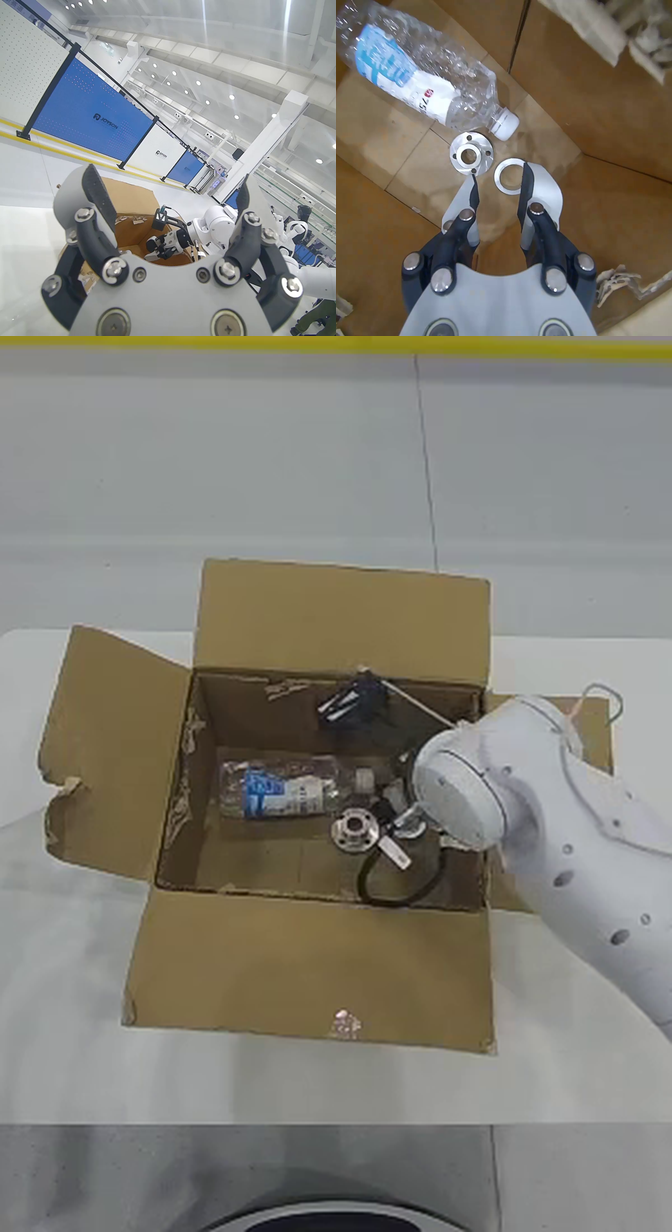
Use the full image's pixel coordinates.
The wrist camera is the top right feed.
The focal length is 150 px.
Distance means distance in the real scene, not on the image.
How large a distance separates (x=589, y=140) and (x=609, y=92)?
0.09m

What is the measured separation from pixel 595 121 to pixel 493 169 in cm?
13.3

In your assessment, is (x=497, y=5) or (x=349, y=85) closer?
(x=497, y=5)

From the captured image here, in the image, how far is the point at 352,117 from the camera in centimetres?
18.5

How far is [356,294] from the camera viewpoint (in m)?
0.11

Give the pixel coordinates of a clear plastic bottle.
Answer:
(415, 79)

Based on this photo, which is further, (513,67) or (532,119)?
(532,119)

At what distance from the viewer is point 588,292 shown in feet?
0.20

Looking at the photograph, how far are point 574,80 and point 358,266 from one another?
22.7cm

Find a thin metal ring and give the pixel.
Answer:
(508, 190)

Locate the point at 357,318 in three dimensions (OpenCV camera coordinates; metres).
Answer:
(-0.109, 0.111, 0.101)

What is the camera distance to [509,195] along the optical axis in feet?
0.73

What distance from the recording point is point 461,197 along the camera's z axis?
9.5cm

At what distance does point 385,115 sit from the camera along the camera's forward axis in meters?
0.19

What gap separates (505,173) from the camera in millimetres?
214

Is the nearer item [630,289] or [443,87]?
[630,289]

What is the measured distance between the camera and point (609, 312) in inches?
3.15

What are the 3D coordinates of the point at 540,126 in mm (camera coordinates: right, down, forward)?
(48, -51, 198)

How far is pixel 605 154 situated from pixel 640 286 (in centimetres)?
11.4

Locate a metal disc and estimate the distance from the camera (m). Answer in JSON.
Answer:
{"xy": [455, 156], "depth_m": 0.202}
